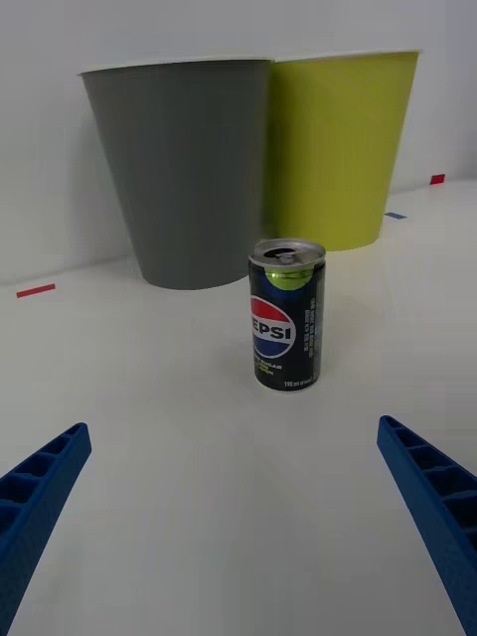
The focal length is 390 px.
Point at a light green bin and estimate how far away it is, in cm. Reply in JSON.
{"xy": [337, 149], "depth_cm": 47.2}
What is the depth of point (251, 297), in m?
0.273
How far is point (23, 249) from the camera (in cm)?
51.4
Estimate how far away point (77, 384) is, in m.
0.323
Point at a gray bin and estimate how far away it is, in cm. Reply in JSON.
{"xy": [178, 169], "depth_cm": 39.2}
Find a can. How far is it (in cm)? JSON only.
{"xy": [285, 314], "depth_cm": 26.0}
